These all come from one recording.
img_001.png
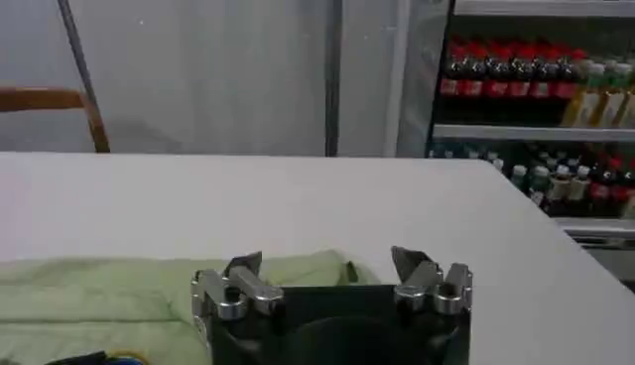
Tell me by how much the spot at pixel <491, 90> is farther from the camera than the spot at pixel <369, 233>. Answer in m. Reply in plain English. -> The extra depth of the spot at pixel <491, 90> over the spot at pixel <369, 233> is 0.553 m.
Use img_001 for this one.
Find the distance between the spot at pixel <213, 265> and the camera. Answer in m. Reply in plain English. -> The spot at pixel <213, 265> lies at roughly 0.384 m from the camera.
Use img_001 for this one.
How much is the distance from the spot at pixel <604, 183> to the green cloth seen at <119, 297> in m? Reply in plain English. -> Taking depth into account, the spot at pixel <604, 183> and the green cloth seen at <119, 297> are 1.432 m apart.
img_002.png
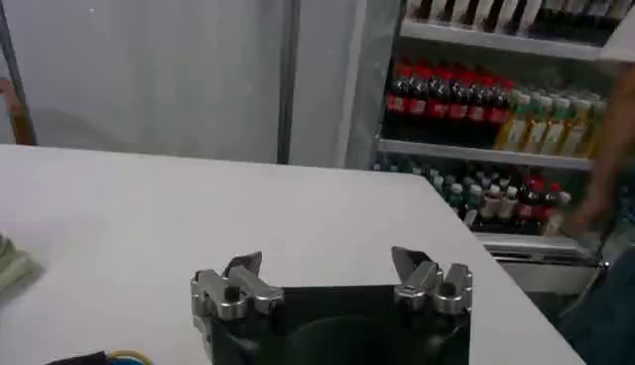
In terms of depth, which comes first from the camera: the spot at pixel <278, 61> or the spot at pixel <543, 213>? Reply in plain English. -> Of the spot at pixel <543, 213> and the spot at pixel <278, 61>, the one nearer the lens is the spot at pixel <543, 213>.
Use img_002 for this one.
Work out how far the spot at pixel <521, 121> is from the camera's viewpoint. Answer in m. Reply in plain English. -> As far as I can tell, the spot at pixel <521, 121> is 1.094 m from the camera.
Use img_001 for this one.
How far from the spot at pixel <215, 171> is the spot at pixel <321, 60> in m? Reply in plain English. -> From the spot at pixel <321, 60> to the spot at pixel <215, 171> it is 1.129 m.
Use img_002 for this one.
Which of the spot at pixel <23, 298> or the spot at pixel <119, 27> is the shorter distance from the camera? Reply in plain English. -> From the camera's viewpoint, the closer of the spot at pixel <23, 298> and the spot at pixel <119, 27> is the spot at pixel <23, 298>.
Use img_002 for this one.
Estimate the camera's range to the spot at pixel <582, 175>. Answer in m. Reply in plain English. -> The camera sees the spot at pixel <582, 175> at a depth of 1.337 m.
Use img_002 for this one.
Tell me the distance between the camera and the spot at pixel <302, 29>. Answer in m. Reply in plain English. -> The camera sees the spot at pixel <302, 29> at a depth of 1.479 m.
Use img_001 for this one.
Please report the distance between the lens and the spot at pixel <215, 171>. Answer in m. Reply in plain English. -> The scene depth at the spot at pixel <215, 171> is 0.608 m.
